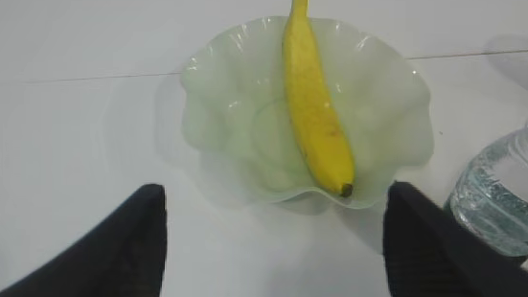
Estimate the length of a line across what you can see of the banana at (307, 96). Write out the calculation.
Actual span ≈ 4.2 cm
Edges: (286, 102), (330, 91)
Span in the image = √((330 − 286)² + (102 − 91)²) = 45 px
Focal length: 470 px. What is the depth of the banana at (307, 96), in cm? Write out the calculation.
Depth = focal length × actual span ÷ span in the image = 470 × 4.2 ÷ 45 = 43.9 cm
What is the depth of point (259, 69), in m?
0.47
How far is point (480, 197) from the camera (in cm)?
27.8
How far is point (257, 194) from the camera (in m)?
0.35
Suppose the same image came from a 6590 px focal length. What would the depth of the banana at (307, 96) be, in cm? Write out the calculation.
Depth = focal length × actual span ÷ span in the image = 6590 × 4.2 ÷ 45 = 615.1 cm
